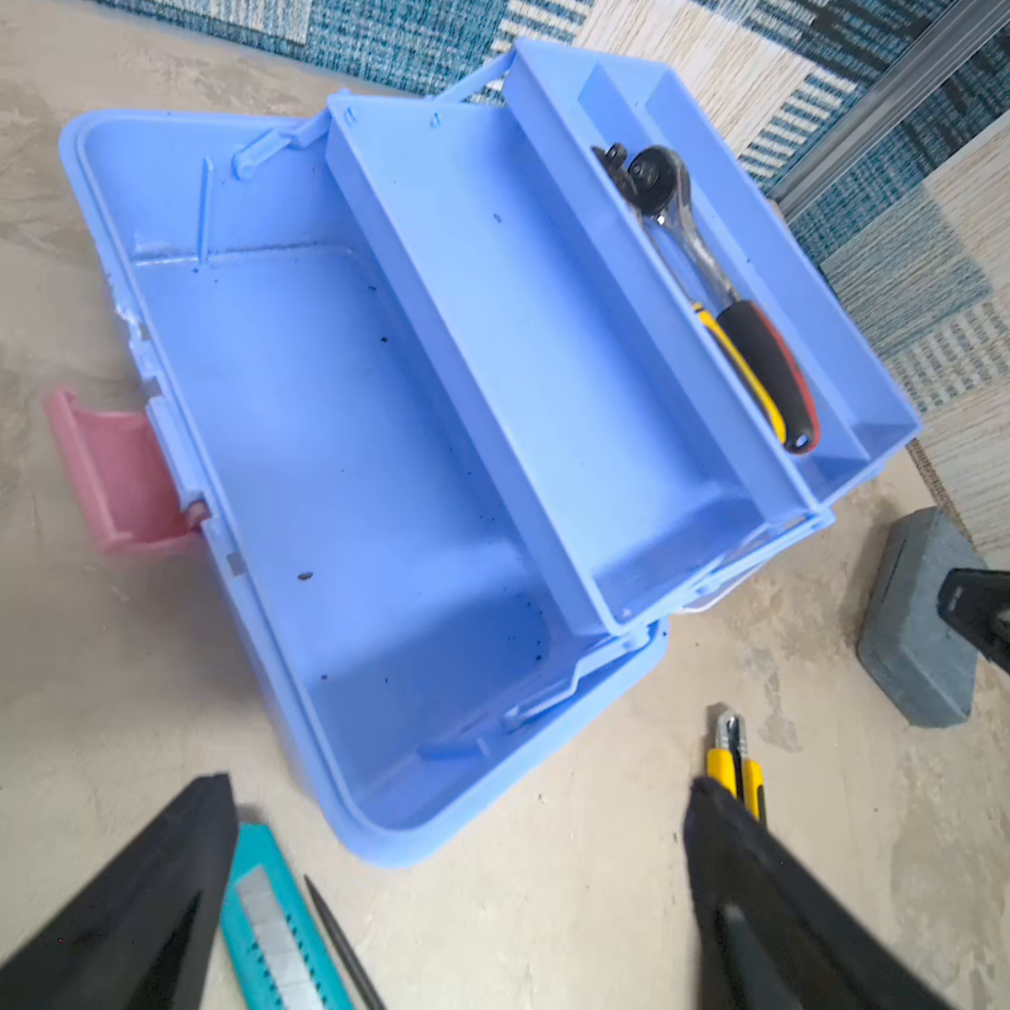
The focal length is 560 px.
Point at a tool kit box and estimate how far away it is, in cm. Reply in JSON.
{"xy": [562, 408], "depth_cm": 24.9}
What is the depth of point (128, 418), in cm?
18.6
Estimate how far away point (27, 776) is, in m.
0.188
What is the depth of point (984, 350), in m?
0.530
